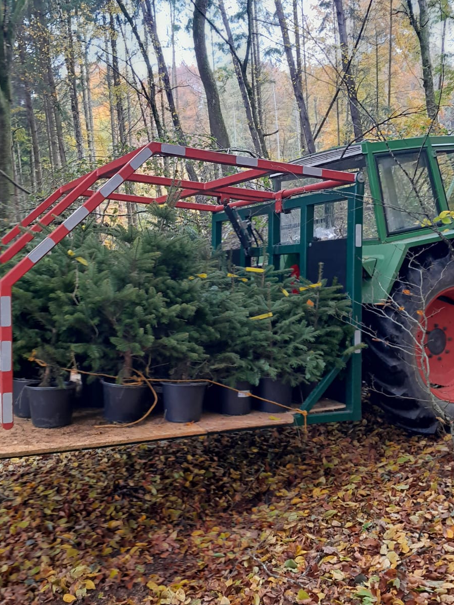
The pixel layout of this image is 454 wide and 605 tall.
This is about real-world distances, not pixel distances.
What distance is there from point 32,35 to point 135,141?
4095 mm

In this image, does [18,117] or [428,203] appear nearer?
[428,203]

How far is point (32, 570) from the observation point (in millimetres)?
3171

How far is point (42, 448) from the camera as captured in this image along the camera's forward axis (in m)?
2.72

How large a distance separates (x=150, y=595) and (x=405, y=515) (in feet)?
5.12

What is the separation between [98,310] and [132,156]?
893 mm

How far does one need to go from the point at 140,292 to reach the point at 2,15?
8.10 meters

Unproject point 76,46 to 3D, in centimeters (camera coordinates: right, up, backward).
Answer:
(-391, 667, -1381)

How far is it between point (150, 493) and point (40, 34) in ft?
42.8

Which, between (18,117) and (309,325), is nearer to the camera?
(309,325)

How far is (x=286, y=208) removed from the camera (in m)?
4.51

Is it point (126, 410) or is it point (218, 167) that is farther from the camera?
point (218, 167)

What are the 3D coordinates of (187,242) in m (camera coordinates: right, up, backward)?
(-0.25, 0.38, -3.39)

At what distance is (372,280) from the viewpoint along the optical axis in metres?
4.10

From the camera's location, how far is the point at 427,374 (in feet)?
12.3

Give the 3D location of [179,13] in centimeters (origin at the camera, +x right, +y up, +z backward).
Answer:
(-136, 831, -1521)

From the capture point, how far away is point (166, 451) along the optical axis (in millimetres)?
4621

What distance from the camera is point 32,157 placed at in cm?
1584

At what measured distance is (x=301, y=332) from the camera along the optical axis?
366 centimetres

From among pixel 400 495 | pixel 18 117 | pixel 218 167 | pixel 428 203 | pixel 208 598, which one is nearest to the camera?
pixel 208 598

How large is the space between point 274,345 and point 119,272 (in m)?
1.17

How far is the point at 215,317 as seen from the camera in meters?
3.44

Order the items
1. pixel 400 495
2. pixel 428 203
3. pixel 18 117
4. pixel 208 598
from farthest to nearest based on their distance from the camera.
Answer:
pixel 18 117, pixel 428 203, pixel 400 495, pixel 208 598
